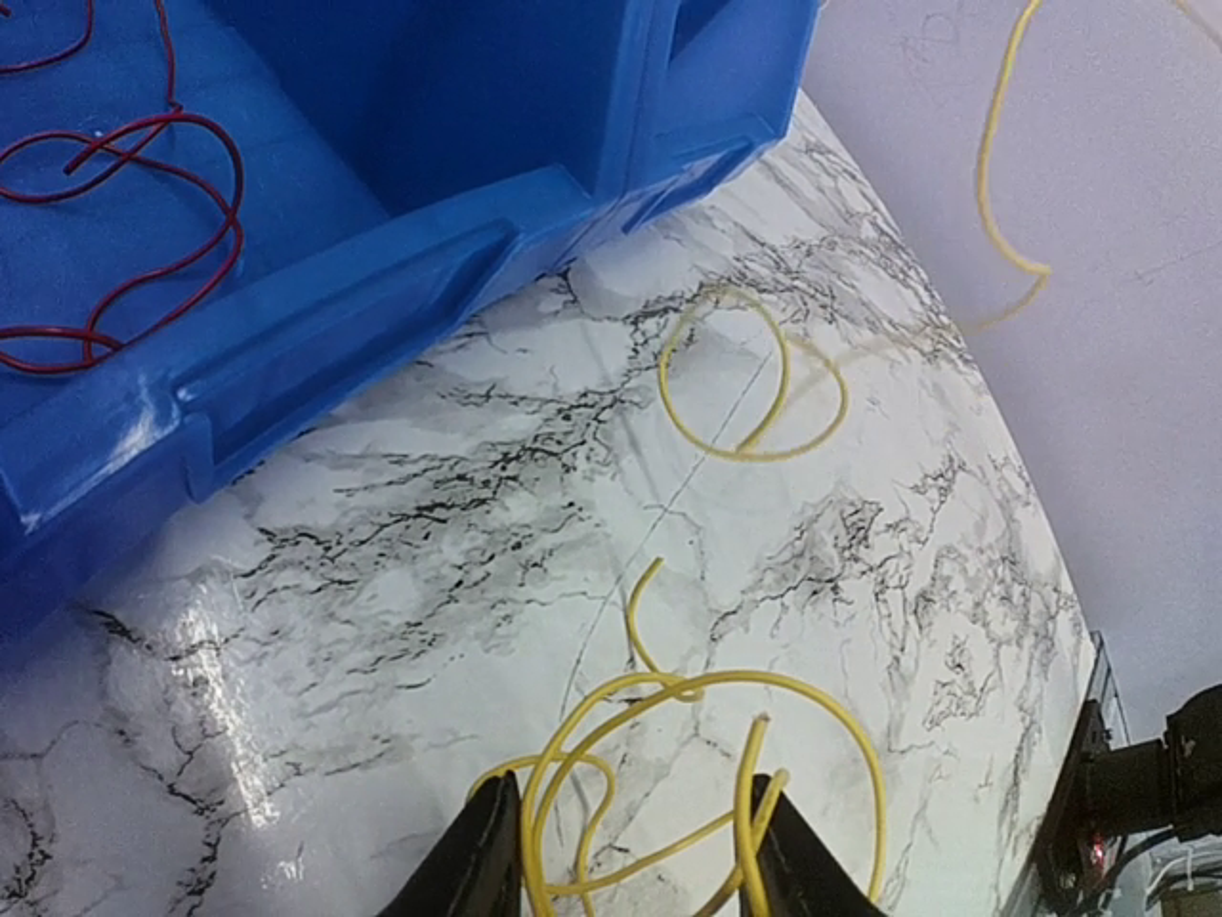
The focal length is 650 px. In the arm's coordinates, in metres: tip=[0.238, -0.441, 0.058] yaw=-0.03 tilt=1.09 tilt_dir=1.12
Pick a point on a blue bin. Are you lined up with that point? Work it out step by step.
Blue bin: at (443, 148)
Where the gripper would land, going straight down: (496, 802)
Error right in the image ≈ -0.047 m
Error up in the image ≈ 0.147 m
Image right, in the arm's axes = (cos(yaw), sin(yaw)) = (cos(-0.03), sin(-0.03)) = (1.000, -0.030)
Image up, in the arm's axes = (-sin(yaw), cos(yaw)) = (0.030, 1.000)
Move = error right × image right + error up × image up = -0.047 × (1.000, -0.030) + 0.147 × (0.030, 1.000) = (-0.043, 0.148) m
Goal = tip + move = (0.238, -0.441) + (-0.043, 0.148) = (0.195, -0.293) m
Distance to move = √((-0.043)² + 0.148²) = 0.154 m
Lined up (within 0.02 m)? 0.154 ≥ 0.02, so no
